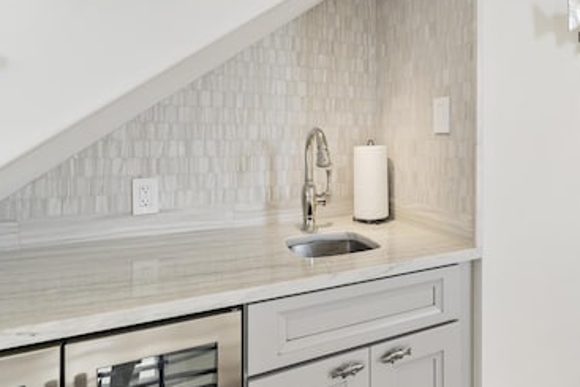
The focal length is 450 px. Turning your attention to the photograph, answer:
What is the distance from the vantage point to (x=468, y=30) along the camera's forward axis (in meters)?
1.37

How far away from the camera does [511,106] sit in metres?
1.39

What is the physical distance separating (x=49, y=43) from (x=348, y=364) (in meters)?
1.01

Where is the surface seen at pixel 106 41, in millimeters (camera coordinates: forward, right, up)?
(881, -337, 290)

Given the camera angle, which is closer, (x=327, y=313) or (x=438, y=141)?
(x=327, y=313)

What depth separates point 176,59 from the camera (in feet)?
3.03

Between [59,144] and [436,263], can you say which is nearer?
[59,144]

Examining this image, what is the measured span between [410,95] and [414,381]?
3.41 ft

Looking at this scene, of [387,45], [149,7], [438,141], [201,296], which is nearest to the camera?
[149,7]

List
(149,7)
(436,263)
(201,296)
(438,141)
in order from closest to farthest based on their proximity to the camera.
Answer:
(149,7)
(201,296)
(436,263)
(438,141)

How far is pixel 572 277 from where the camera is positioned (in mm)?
1573

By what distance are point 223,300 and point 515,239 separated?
98 centimetres

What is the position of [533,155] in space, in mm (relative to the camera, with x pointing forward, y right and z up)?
(1448, 856, 130)

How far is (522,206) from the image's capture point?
1446 mm

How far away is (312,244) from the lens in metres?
1.72

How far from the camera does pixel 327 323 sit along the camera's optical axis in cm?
122

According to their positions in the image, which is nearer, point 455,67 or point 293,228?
point 455,67

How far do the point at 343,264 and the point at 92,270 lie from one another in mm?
662

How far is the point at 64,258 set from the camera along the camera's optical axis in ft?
4.80

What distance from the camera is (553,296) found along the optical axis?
1.55 meters

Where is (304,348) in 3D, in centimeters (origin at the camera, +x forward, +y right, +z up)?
(120, 5, -39)

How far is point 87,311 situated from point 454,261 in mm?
972

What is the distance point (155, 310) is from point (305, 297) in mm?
349
